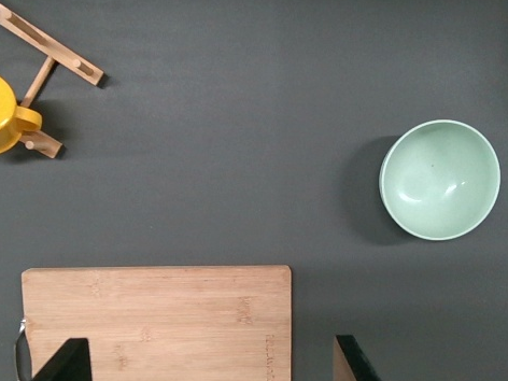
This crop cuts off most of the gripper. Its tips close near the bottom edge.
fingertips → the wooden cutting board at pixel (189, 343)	37.5 centimetres
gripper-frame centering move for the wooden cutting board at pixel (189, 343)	5.3 centimetres left; 14.1 centimetres down
